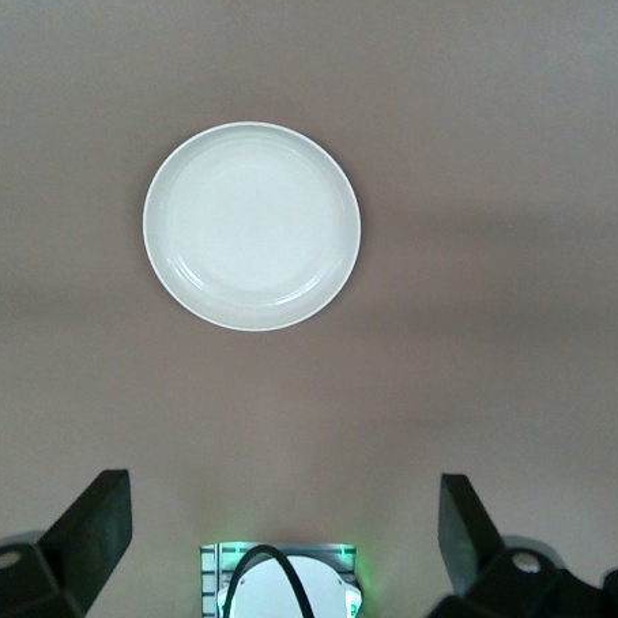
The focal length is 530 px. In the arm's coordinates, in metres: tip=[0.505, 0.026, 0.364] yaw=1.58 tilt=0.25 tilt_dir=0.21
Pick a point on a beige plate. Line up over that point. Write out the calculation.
Beige plate: pixel (252, 226)
Spot straight below the gripper: (289, 223)
Error right in the image ≈ -0.035 m
Error up in the image ≈ -0.001 m
Image right, in the arm's axes = (cos(yaw), sin(yaw)) = (cos(1.58), sin(1.58)) = (-0.009, 1.000)
Image up, in the arm's axes = (-sin(yaw), cos(yaw)) = (-1.000, -0.009)
Move = error right × image right + error up × image up = -0.035 × (-0.009, 1.000) + (-0.001) × (-1.000, -0.009) = (0.001, -0.035) m
Goal = tip + move = (0.505, 0.026) + (0.001, -0.035) = (0.506, -0.009) m
Length of the move = √(0.001² + (-0.035)²) = 0.035 m
Lined up before moving (within 0.02 m)? 0.035 ≥ 0.02, so no
